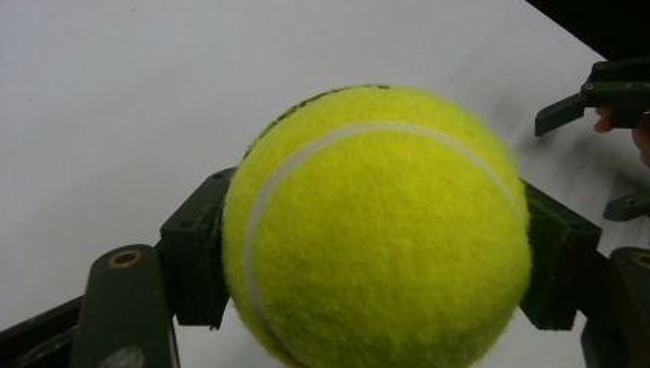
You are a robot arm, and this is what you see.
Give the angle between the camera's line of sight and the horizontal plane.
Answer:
roughly 62 degrees
